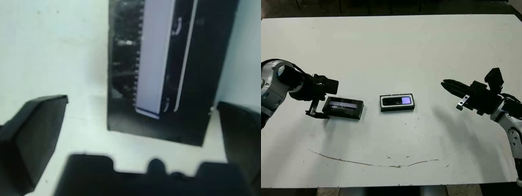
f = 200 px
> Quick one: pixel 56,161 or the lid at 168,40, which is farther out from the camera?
pixel 56,161
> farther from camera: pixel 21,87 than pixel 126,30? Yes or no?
yes
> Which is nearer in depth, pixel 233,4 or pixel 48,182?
pixel 233,4
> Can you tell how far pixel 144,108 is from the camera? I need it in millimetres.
114 millimetres
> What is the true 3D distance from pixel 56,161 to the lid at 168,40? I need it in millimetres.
140 millimetres
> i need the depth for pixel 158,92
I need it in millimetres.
109 millimetres
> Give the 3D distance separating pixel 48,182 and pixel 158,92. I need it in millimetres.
147 millimetres
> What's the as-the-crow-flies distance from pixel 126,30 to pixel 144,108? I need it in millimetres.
42 millimetres
